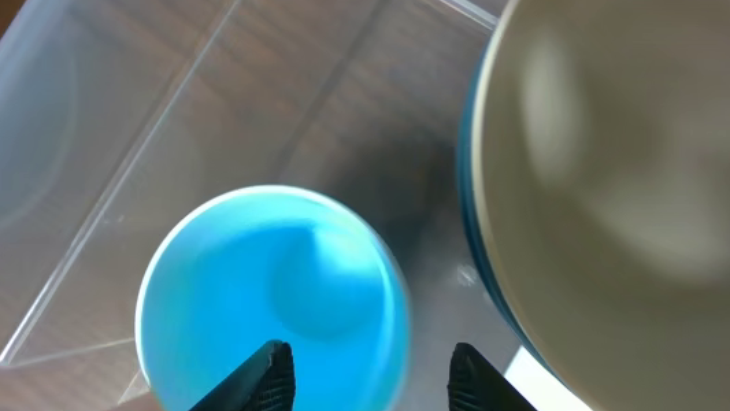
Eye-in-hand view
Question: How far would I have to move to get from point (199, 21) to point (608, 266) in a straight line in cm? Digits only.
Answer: 21.6

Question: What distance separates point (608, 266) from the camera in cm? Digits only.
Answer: 17.3

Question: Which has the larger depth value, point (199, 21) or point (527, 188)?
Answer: point (199, 21)

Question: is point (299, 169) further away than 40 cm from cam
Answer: nope

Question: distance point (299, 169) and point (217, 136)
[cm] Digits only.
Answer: 4.3

